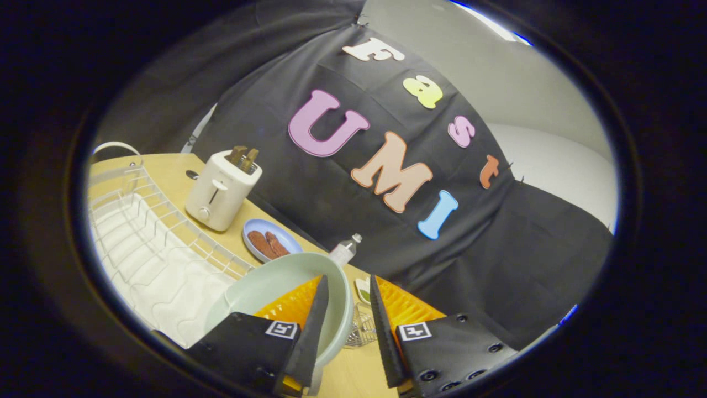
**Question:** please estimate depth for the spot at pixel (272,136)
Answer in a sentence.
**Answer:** The spot at pixel (272,136) appears at a camera distance of 67.2 cm.

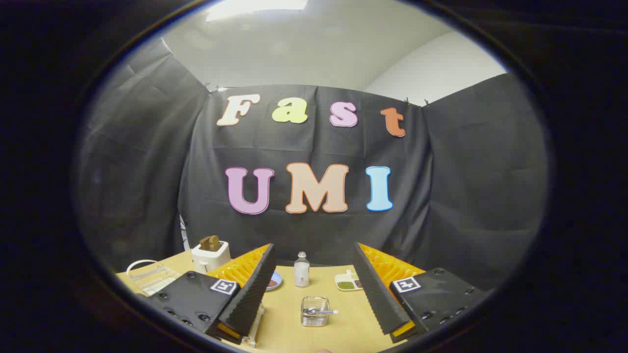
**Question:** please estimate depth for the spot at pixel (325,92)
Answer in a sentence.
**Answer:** The spot at pixel (325,92) appears at a camera distance of 100.6 cm.

